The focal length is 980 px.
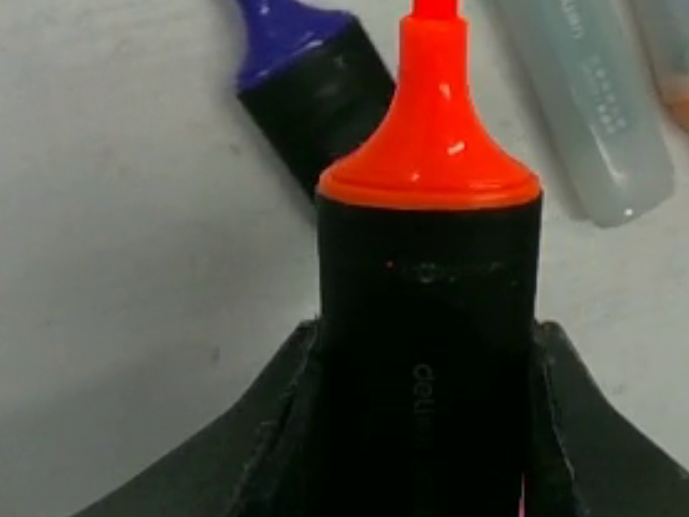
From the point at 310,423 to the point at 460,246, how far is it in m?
0.026

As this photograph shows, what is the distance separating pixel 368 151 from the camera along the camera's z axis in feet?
0.383

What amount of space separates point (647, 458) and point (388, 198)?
0.134 ft

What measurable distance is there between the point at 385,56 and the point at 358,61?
19mm

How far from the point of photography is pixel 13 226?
0.606 ft

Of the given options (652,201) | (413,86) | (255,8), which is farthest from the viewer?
(652,201)

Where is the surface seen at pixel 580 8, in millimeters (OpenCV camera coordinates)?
(49, -52, 196)

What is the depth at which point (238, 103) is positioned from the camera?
193 mm

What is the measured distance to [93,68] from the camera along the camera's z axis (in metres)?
0.185

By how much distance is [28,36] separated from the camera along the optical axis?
0.594 feet

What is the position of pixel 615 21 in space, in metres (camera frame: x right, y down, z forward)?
(0.058, -0.051, 0.201)

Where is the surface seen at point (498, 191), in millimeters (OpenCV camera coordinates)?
(18, -8, 113)

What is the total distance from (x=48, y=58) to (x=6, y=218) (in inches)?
1.16

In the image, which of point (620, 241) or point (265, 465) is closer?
point (265, 465)

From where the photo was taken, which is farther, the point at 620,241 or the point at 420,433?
the point at 620,241

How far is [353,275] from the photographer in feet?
0.383

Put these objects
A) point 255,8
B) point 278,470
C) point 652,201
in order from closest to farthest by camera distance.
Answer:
point 278,470 < point 255,8 < point 652,201

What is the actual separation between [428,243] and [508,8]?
10.1 cm

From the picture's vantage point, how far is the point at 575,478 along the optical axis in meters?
0.088

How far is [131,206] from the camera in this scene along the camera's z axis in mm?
190

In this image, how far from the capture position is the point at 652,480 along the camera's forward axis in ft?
0.287

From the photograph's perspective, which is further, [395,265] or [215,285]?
[215,285]

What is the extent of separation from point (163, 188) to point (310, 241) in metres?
0.030
